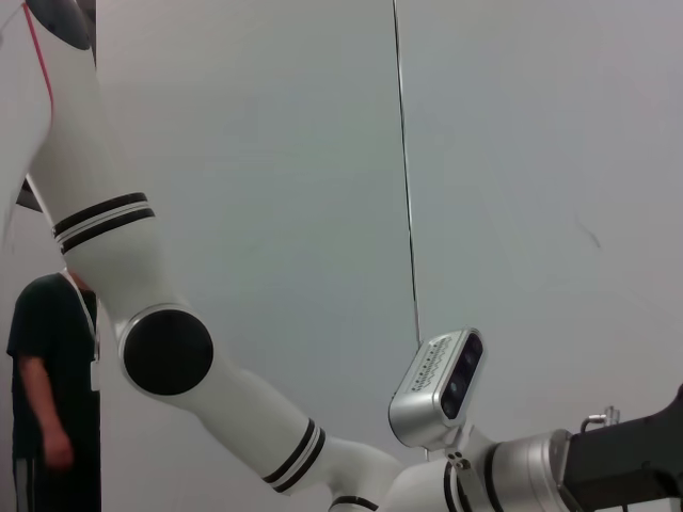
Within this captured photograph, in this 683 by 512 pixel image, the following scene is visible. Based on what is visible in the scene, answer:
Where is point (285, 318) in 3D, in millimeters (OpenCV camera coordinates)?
(-81, 78, 824)

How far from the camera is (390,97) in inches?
34.09

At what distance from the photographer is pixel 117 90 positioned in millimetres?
857

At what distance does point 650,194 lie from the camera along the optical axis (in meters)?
0.821

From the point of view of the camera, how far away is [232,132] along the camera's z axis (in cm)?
85.6

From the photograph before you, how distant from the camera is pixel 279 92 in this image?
86.6cm

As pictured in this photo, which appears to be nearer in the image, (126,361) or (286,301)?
(126,361)

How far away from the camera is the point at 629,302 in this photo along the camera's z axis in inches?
32.02

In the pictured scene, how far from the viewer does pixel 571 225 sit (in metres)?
0.832

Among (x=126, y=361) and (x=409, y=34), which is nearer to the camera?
(x=126, y=361)

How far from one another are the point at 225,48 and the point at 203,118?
10.2 centimetres

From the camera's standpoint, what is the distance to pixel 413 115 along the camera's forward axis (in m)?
0.862

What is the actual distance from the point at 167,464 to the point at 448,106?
573 millimetres

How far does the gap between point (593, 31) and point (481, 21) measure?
0.144m

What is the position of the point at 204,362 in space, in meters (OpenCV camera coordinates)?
(-0.113, 0.082, 0.507)

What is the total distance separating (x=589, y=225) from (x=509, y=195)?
10.6 centimetres

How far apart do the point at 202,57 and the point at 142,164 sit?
166 mm

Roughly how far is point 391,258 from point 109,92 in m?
0.430

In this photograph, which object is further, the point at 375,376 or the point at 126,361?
the point at 375,376

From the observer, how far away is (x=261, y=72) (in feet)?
2.848

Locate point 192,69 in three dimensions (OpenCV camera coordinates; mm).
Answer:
(-207, -250, 865)
